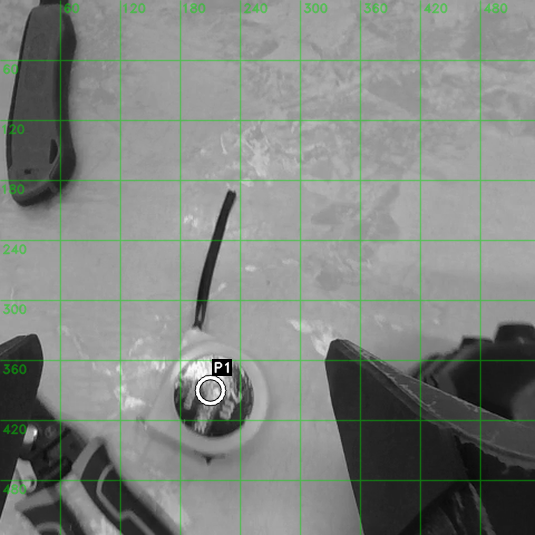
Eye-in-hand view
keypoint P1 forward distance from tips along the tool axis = 0.035 m
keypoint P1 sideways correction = 0.009 m to the right
